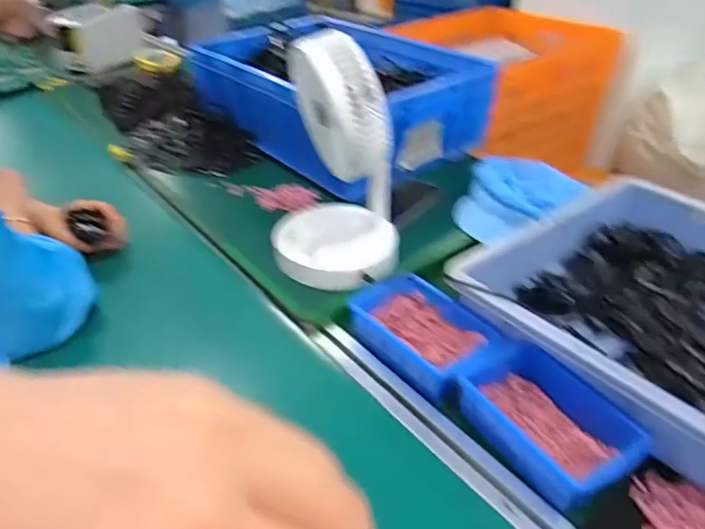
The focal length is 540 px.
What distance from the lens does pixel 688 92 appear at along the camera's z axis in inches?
56.69

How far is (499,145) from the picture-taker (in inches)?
54.83

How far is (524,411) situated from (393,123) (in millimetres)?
452

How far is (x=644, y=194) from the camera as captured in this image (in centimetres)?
73.9

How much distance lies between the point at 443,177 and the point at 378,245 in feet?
0.742

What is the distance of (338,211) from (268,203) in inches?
5.76

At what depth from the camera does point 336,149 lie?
61.4cm

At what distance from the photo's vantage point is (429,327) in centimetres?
62.2

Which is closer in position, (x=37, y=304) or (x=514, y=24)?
(x=37, y=304)

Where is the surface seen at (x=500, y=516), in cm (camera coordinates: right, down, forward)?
(12.1, 20.8, 45.8)

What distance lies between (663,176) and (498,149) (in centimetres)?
41.8

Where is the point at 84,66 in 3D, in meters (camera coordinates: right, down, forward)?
(-0.717, -0.529, 1.409)

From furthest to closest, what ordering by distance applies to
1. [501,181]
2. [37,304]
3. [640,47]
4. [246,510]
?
[640,47] > [501,181] > [37,304] > [246,510]

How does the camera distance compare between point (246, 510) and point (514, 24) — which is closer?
point (246, 510)

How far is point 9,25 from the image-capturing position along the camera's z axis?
1788mm

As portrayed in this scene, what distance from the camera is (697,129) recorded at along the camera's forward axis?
55.39 inches

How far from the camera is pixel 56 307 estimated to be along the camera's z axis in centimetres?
59.4

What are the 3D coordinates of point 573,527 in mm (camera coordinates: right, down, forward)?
(178, 213, 454)

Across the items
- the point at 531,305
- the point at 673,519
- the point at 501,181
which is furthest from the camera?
the point at 501,181

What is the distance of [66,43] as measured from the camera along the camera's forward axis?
140.8cm

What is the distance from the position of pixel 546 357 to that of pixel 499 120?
3.083 feet

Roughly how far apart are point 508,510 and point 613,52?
117.8 centimetres

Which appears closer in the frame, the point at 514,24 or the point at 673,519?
the point at 673,519
